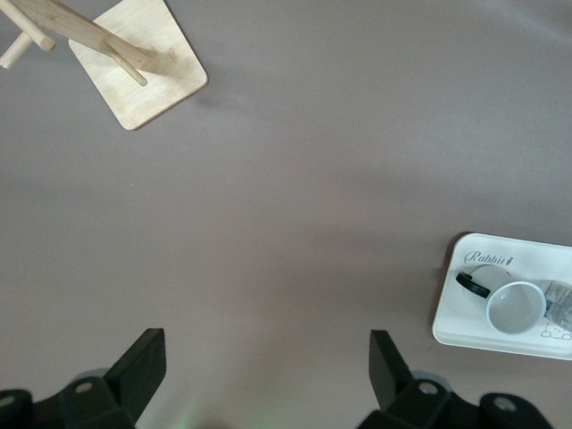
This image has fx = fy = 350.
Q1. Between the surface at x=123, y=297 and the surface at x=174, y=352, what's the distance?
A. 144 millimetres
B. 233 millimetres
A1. A

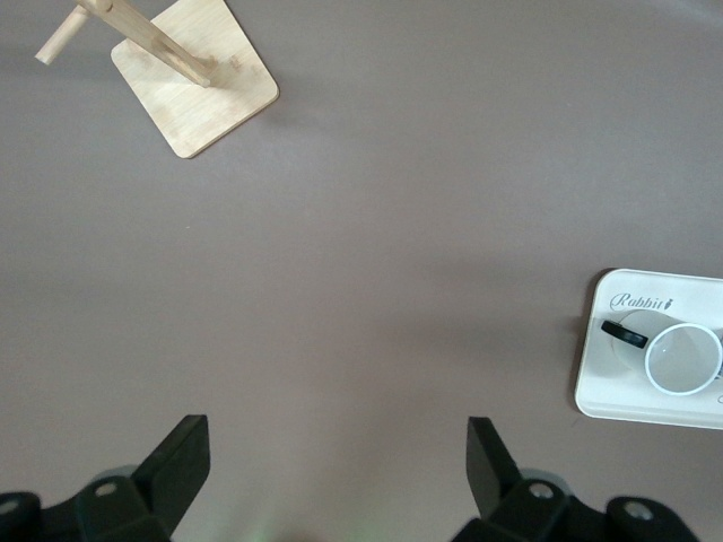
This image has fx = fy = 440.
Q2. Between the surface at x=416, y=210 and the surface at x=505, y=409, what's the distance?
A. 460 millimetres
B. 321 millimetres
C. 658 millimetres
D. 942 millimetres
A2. B

